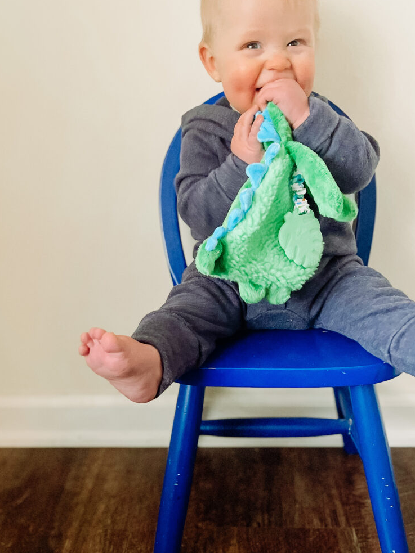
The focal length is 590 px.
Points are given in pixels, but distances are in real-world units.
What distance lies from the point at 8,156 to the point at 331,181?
674 mm

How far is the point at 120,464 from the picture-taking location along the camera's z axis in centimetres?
118

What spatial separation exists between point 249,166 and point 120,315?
570 mm

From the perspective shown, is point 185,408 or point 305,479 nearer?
point 185,408

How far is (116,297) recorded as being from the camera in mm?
1178

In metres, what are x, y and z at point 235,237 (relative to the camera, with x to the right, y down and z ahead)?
(0.03, -0.05, 0.72)

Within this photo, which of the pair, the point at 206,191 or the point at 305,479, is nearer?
the point at 206,191

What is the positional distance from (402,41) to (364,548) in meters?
0.85

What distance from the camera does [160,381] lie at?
71 centimetres

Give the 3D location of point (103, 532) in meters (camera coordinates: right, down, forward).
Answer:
(-0.17, 0.42, 1.00)

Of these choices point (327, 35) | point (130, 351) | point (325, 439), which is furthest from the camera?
point (325, 439)

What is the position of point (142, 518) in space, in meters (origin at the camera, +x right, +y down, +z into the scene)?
(-0.11, 0.41, 1.03)

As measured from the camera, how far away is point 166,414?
1228 mm

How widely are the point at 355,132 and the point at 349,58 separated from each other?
1.14 ft

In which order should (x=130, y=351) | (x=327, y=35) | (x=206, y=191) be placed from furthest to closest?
(x=327, y=35) > (x=206, y=191) > (x=130, y=351)

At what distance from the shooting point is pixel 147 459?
1.20 metres

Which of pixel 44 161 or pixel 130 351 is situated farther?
pixel 44 161

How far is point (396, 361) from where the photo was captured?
0.71 metres

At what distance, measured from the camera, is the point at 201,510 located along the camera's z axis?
105cm

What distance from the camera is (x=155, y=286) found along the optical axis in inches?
46.0

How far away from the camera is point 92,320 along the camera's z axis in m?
1.20

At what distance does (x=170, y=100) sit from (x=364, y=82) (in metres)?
0.35

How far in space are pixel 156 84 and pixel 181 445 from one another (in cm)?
63
